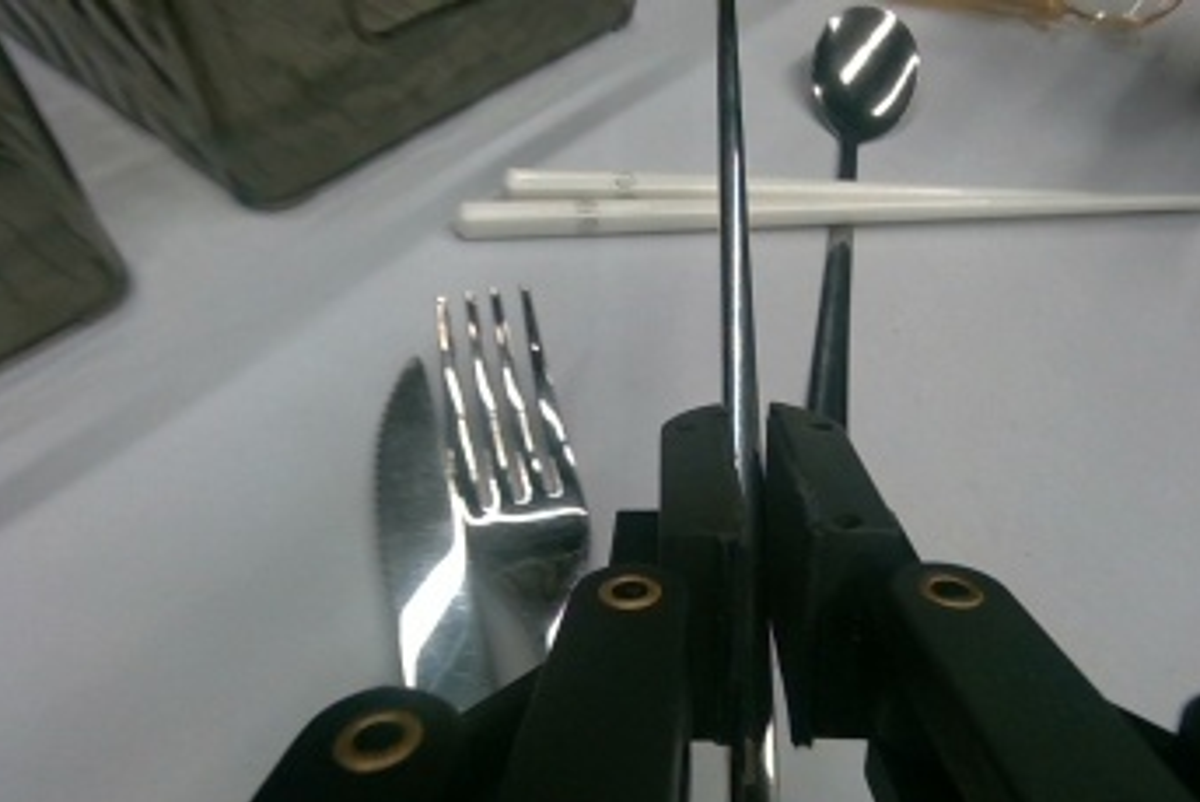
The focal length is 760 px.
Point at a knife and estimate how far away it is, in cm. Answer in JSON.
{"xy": [421, 513], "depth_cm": 14.4}
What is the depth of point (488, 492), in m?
0.15
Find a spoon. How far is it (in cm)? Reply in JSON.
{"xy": [862, 71], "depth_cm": 24.0}
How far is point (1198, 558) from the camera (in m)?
0.17
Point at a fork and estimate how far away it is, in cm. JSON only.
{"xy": [512, 464], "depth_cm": 15.5}
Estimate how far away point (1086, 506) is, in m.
0.18
